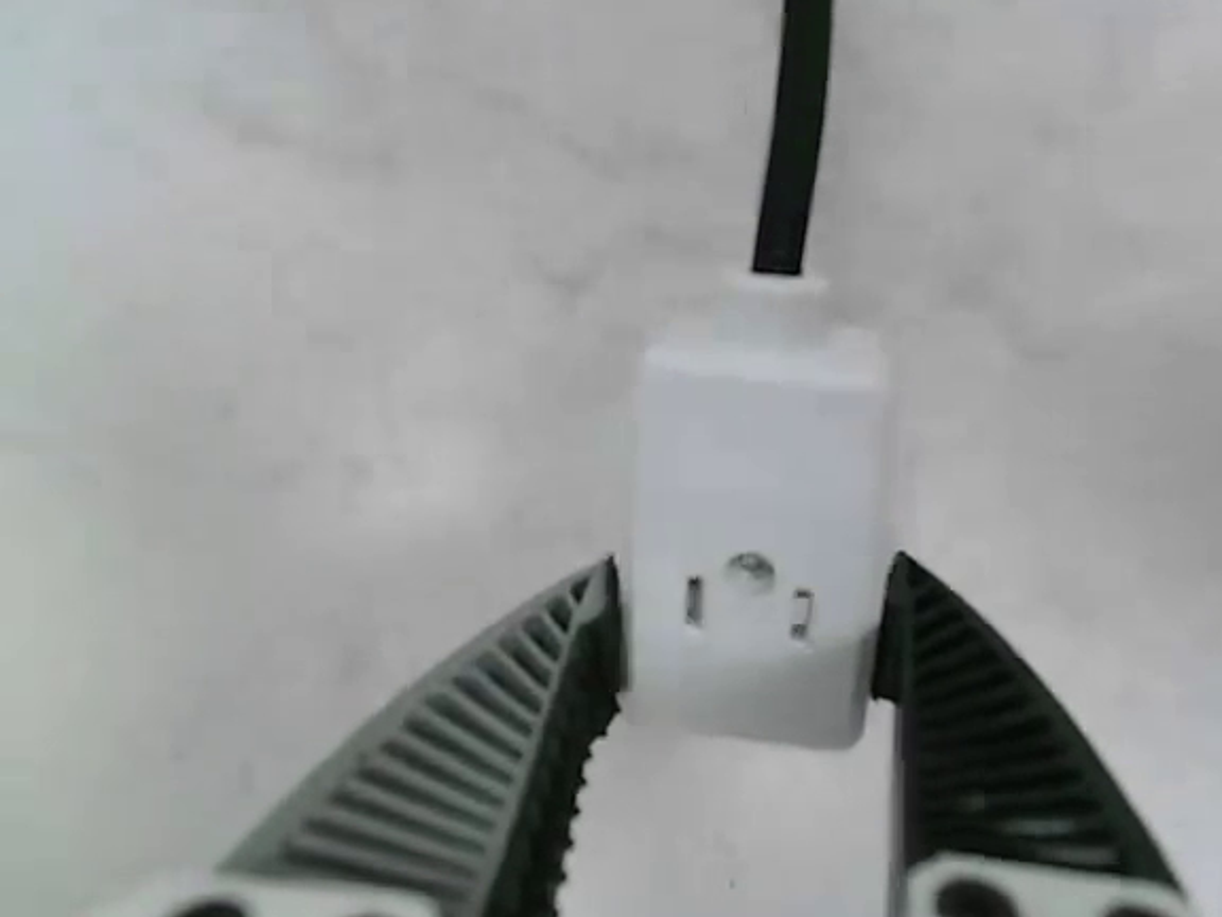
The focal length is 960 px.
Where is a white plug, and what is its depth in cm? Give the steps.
Location: (760, 548)
Endpoints: (746, 735), (777, 278)
Size in pixels = √((777 - 746)² + (735 - 278)²) = 458 px
Physical size ≈ 5.6 cm
Depth = focal length · physical size / size in pixels = 960 · 5.6 / 458 = 11.7 cm
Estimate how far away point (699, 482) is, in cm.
10.9
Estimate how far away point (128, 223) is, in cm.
14.7
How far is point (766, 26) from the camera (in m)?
0.131
